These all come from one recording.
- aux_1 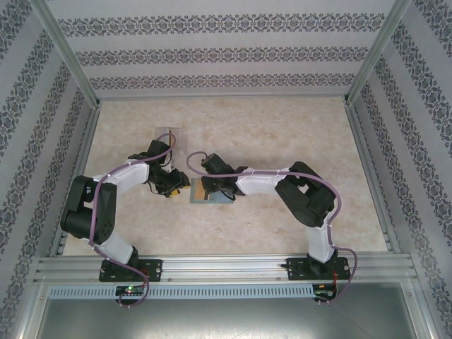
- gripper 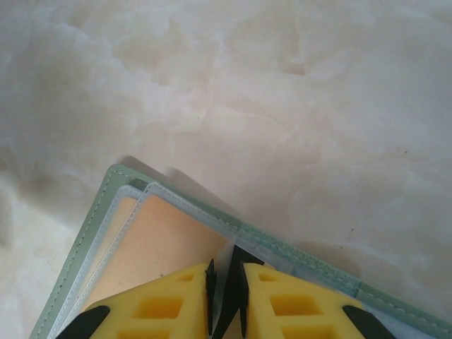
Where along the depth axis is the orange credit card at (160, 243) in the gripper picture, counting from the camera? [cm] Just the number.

10.9

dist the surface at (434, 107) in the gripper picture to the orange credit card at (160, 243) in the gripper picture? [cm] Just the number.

11.1

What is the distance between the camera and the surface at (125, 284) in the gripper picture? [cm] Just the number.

11.1

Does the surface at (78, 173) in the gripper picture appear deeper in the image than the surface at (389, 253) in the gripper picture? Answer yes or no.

yes

